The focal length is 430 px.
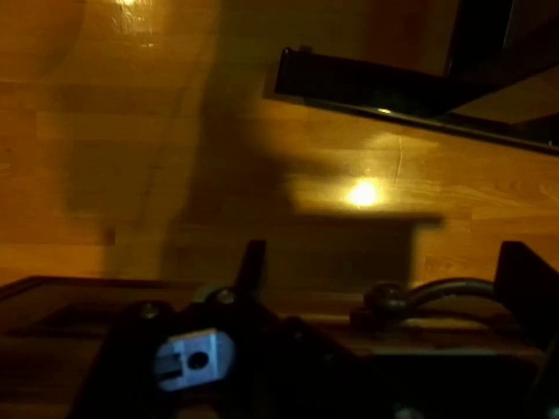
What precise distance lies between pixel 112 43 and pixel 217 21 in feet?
0.643

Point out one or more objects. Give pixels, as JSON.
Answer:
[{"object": "curved drawer handle", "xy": [453, 286]}]

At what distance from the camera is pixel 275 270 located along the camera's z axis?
0.809 m

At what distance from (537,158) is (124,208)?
2.537 ft

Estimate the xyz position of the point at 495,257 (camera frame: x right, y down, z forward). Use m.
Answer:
(0.407, 0.091, 0.787)

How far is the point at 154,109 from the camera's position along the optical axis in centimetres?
80.0

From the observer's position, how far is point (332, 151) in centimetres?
78.7

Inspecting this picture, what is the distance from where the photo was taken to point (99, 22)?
796 mm

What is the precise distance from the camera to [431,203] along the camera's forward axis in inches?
30.87

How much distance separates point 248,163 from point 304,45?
0.239 metres

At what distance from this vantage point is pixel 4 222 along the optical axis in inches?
32.66

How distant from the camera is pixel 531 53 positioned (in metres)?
0.375

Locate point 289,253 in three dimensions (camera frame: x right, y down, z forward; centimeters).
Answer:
(1.9, 8.3, 80.5)

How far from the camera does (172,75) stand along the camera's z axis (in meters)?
0.794

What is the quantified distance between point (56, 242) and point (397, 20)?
75.5cm
